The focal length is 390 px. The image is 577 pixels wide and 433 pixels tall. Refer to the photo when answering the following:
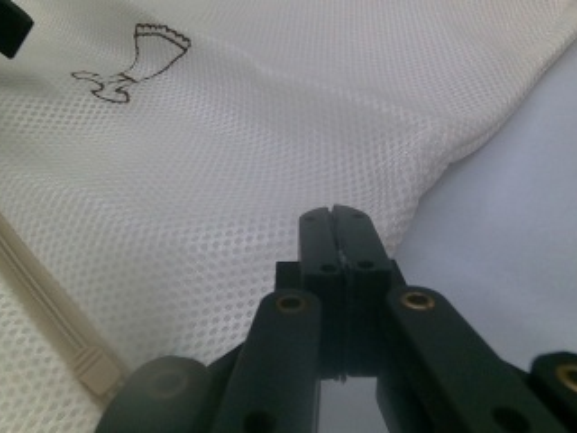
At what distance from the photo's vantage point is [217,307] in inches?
4.76

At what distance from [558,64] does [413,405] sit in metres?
0.26

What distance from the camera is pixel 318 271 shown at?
7.8 cm

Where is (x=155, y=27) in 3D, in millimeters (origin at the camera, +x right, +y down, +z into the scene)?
(-88, -125, 261)

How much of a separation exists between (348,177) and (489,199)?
66 millimetres

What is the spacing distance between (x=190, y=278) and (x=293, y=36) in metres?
0.20

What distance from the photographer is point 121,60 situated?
253 millimetres

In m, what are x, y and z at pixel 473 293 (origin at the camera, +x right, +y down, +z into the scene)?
(0.072, 0.030, 0.152)

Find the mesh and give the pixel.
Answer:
(276, 136)

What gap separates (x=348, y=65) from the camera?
0.25 meters

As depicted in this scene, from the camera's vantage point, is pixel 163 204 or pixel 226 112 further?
pixel 226 112

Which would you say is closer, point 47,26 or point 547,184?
point 547,184

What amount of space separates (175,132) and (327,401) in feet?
0.49

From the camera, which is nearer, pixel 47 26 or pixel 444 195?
pixel 444 195

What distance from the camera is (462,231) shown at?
0.17m

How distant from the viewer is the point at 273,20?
28.2 cm

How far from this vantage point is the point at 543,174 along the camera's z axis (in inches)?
7.31

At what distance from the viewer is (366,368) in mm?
77
